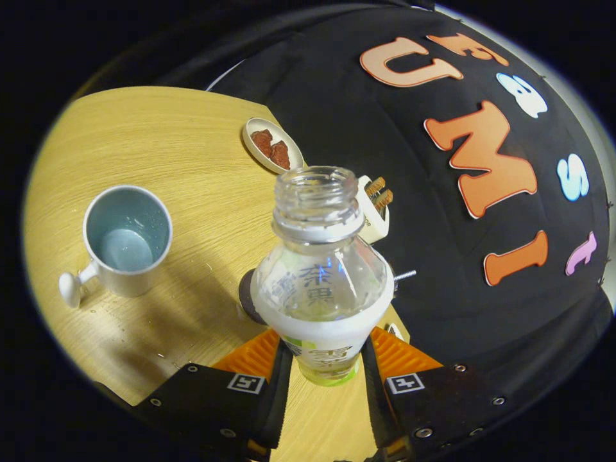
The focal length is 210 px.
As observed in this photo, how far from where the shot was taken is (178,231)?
0.255 metres

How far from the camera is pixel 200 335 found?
0.658 ft

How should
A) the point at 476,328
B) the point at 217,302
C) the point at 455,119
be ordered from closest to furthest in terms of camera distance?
the point at 217,302 → the point at 455,119 → the point at 476,328

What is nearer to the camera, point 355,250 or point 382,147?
point 355,250

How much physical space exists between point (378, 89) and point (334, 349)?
0.757m

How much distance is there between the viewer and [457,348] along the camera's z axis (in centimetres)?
62.6

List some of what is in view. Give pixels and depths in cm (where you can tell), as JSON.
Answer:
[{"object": "coaster", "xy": [247, 296]}, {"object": "small dish", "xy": [273, 145], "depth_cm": 56.6}, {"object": "cup", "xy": [127, 237]}, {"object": "bottle", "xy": [323, 282], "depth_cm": 7.3}]

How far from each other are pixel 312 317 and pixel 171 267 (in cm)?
23.1

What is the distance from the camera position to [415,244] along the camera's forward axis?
1.993 feet

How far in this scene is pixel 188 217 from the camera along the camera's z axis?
0.910 feet

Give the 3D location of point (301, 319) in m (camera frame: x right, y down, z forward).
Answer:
(-0.003, 0.038, 0.072)

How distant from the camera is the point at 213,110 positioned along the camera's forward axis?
1.519ft

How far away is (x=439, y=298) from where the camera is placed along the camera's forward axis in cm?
61.5

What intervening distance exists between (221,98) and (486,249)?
1069mm

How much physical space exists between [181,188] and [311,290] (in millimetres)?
314

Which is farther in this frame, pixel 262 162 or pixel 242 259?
pixel 262 162

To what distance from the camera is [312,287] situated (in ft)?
0.242

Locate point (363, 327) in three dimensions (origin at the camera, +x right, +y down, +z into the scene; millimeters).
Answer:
(21, 44, 73)
